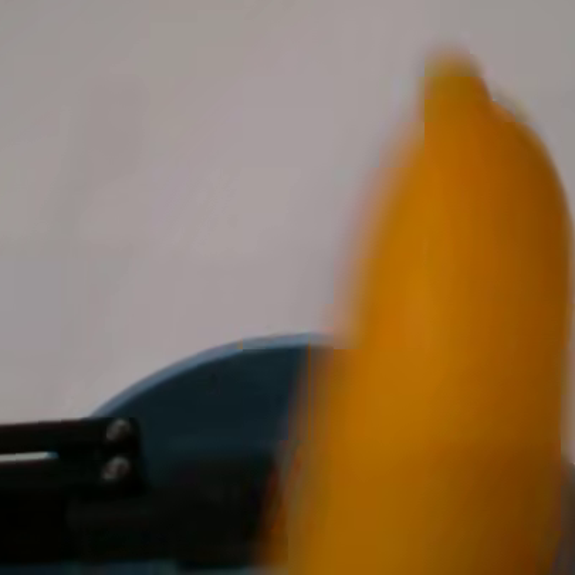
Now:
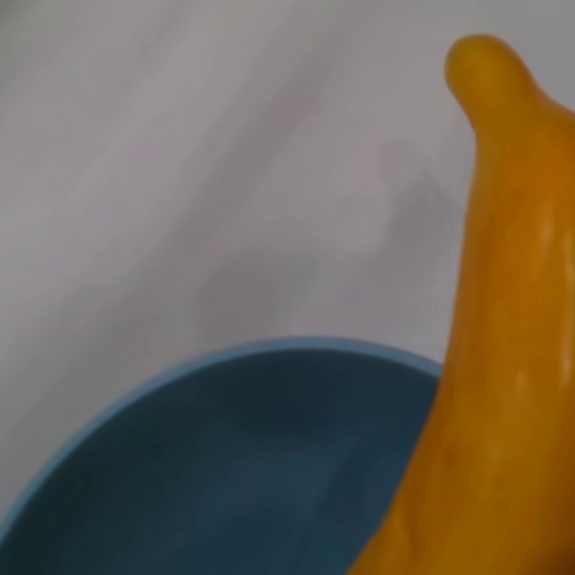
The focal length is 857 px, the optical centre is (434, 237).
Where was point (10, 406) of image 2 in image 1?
out of view
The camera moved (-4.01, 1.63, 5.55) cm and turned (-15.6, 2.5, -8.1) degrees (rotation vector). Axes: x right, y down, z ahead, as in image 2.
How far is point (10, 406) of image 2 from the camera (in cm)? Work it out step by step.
Same point in image 1: out of view, so can't triangulate
Depth ≈ 26.4 cm
